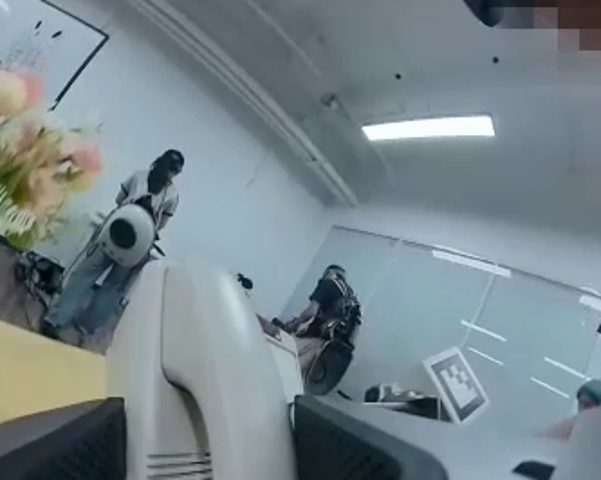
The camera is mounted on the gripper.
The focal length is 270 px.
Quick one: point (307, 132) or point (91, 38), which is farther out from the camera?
Point (307, 132)
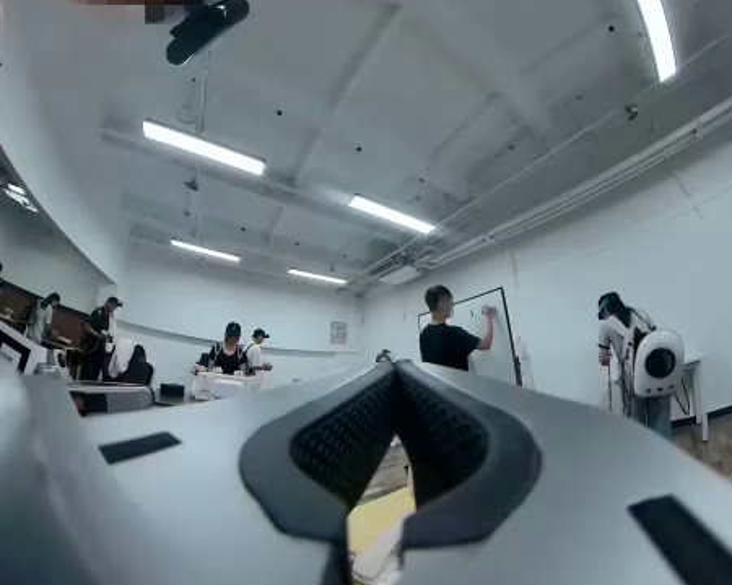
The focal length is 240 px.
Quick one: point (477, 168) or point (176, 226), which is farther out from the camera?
Point (176, 226)
